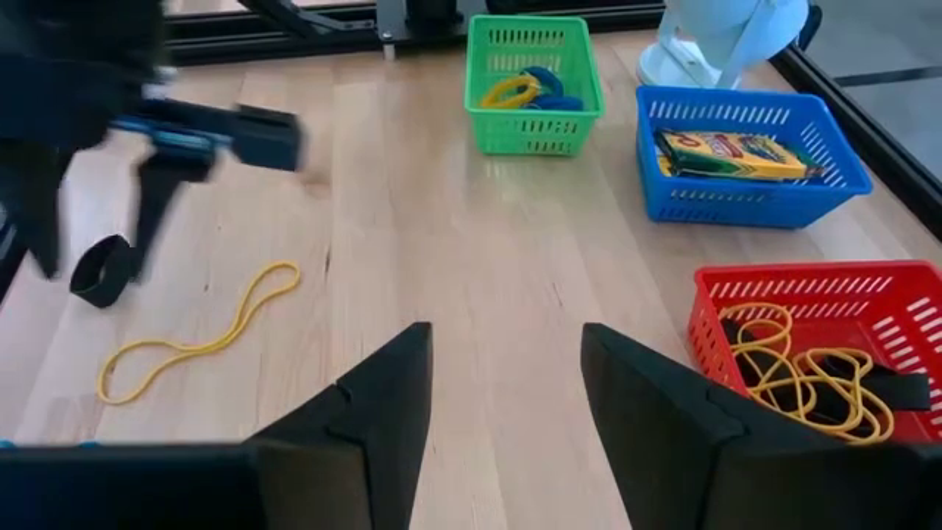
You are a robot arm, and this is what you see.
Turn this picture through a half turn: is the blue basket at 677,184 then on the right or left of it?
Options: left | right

left

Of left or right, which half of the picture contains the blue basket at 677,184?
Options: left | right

right

